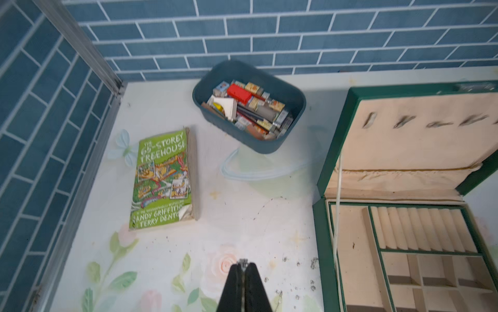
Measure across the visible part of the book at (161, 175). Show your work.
True size ≈ 19.1 cm
Edges: (160, 134), (164, 224)
Size in pixels = √((164 − 160)² + (224 − 134)²) = 90 px
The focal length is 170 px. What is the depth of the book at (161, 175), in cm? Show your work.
Distance from the camera = focal length × true size ÷ size in pixels = 170 × 19.1 ÷ 90 = 36.1 cm
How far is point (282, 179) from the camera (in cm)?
38.2
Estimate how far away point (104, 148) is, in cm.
44.4
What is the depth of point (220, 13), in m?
0.381
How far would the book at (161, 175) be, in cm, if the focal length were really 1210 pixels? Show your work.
Distance from the camera = focal length × true size ÷ size in pixels = 1210 × 19.1 ÷ 90 = 256.8 cm
